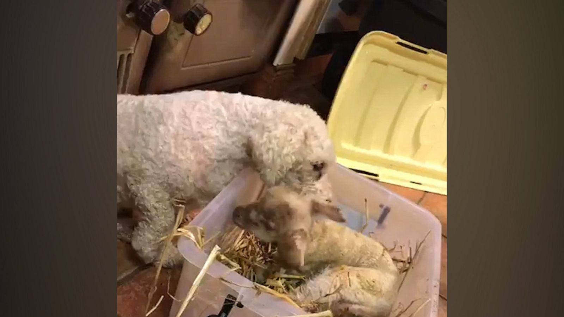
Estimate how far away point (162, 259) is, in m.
0.737
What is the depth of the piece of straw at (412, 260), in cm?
76.6
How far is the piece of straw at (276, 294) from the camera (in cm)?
69.3
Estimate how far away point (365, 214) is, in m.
0.816
